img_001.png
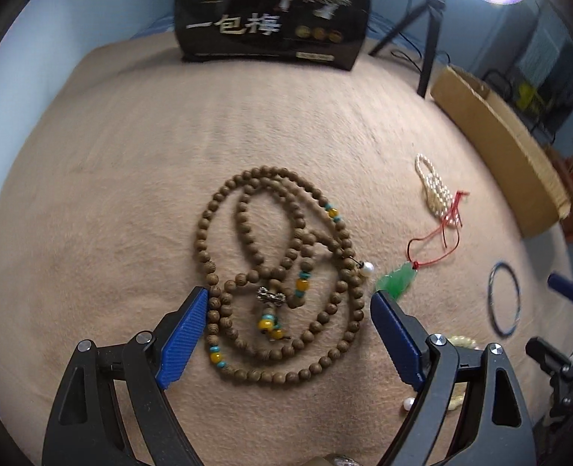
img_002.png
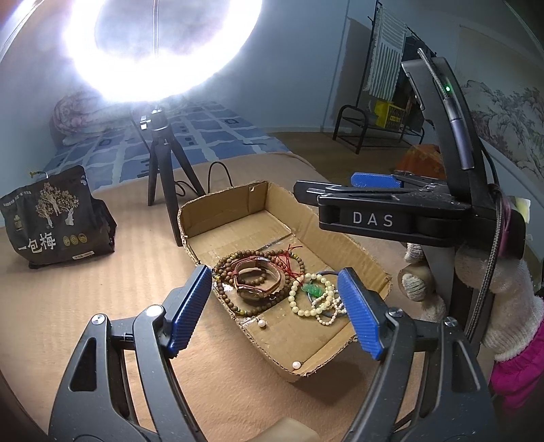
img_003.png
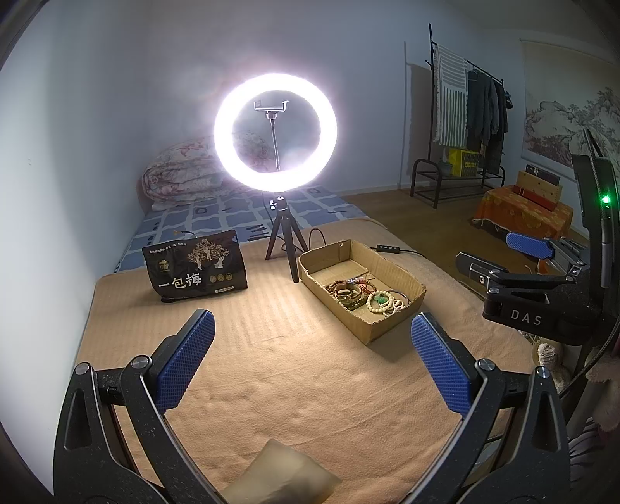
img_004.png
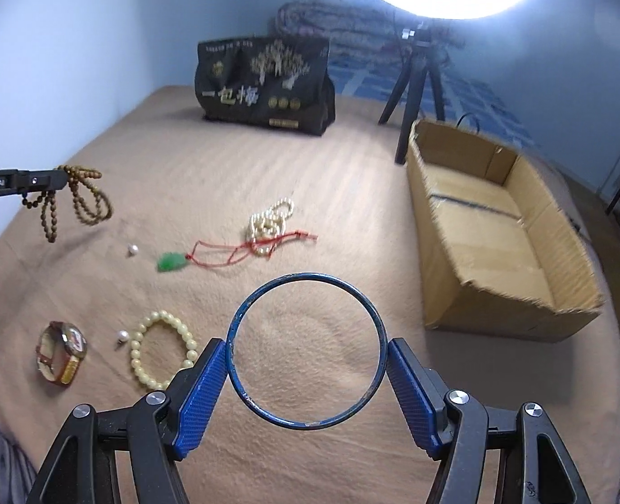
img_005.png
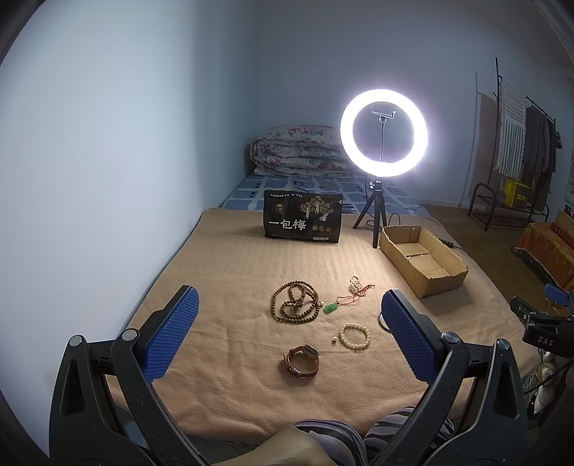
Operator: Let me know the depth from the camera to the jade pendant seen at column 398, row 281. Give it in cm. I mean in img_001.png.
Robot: 12.6 cm
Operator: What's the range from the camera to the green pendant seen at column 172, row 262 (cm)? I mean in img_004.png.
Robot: 22.7 cm
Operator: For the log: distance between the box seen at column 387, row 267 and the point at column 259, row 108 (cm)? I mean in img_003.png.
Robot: 46.1 cm
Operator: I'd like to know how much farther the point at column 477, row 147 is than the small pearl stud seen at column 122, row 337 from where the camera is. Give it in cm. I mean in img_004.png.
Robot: 13.2 cm
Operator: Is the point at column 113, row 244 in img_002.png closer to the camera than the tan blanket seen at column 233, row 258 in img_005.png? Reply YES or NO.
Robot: YES
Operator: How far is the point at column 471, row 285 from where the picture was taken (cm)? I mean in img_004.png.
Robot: 13.8 cm
